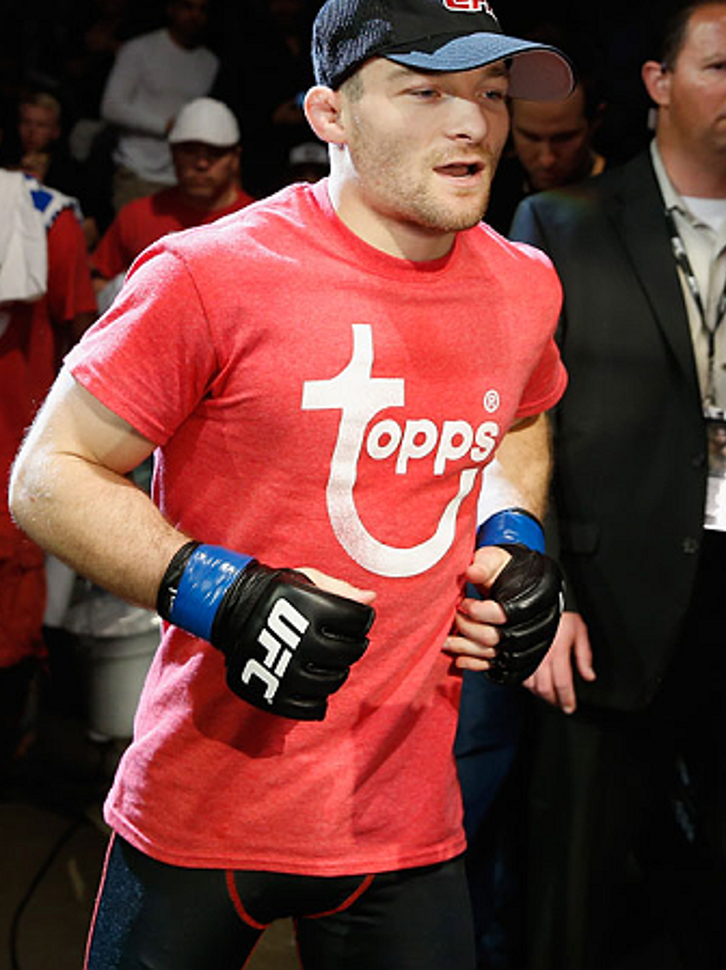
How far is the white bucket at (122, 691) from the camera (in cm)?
419.1
